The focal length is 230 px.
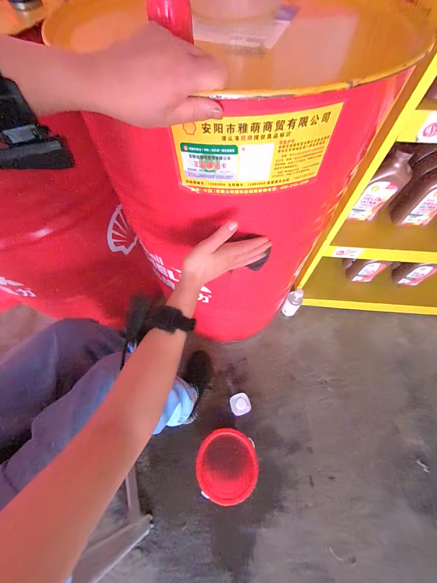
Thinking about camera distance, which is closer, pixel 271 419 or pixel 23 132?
pixel 23 132

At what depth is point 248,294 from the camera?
2.393 ft

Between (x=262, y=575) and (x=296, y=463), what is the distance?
0.314 meters

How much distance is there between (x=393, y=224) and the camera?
2.436 ft

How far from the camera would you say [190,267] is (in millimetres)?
349

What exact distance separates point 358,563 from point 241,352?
0.715m

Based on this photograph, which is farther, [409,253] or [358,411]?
[358,411]

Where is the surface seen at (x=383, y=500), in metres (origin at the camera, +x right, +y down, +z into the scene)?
(0.560, 0.708, 0.768)

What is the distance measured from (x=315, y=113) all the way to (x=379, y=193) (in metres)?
0.533

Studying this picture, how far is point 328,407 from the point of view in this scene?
91.4cm

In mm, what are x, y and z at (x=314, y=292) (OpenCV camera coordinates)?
(431, 6, 1011)

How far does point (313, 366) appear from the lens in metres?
1.026

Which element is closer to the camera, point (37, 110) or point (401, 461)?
point (37, 110)

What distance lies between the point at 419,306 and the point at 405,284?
0.370 feet

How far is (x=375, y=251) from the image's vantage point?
2.329 feet

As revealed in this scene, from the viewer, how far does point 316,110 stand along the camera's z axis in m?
0.253

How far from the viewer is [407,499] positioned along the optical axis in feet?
2.445

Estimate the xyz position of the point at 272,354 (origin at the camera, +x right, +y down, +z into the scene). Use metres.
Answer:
(0.249, 0.290, 1.037)

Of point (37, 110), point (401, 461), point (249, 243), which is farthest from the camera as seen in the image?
point (401, 461)

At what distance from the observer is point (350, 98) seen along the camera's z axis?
1.149 ft

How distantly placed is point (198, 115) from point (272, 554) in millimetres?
1142

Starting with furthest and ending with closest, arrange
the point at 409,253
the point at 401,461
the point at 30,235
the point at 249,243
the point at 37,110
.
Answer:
1. the point at 401,461
2. the point at 409,253
3. the point at 30,235
4. the point at 249,243
5. the point at 37,110

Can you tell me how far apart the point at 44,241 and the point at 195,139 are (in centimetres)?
49.0
